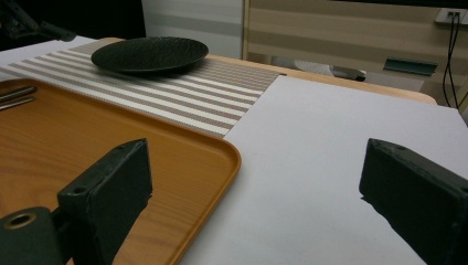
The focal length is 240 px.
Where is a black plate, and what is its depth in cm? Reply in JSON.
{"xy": [150, 54], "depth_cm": 46.9}
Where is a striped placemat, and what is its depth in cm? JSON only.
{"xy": [202, 99], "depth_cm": 33.8}
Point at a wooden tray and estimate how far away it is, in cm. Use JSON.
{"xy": [61, 130], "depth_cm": 26.3}
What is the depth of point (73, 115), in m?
0.291
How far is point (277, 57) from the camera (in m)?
1.526
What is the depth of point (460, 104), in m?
1.168
